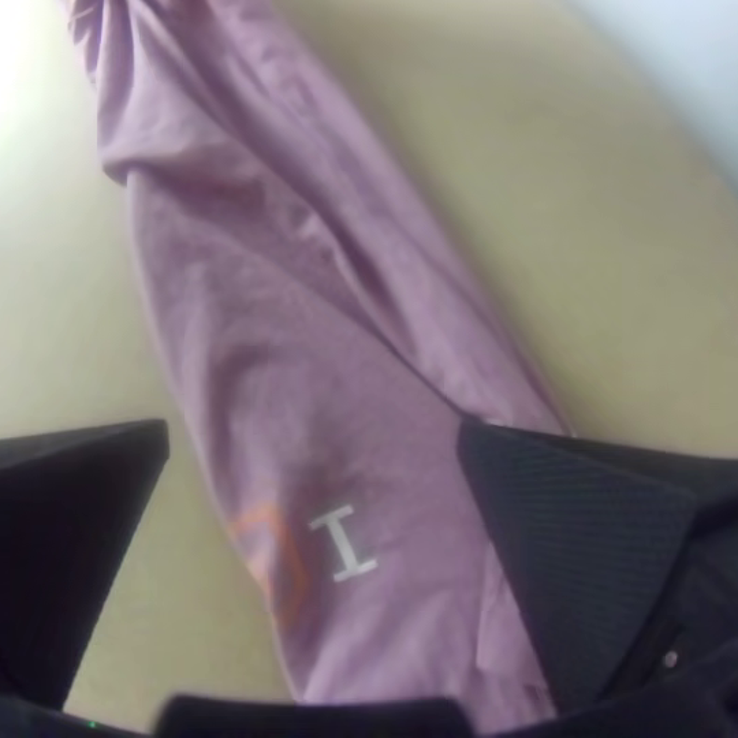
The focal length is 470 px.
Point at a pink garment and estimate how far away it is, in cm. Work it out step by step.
Position in the image: (331, 334)
Opposite edges: (181, 408), (483, 294)
Apparent size = √((483 - 181)² + (408 - 294)²) = 323 px
Actual size ≈ 14.4 cm
Distance = focal length × actual size / apparent size = 470 × 14.4 / 323 = 21.0 cm
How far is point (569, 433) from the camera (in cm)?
18.3
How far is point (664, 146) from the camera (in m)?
0.241
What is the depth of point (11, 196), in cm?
23.3
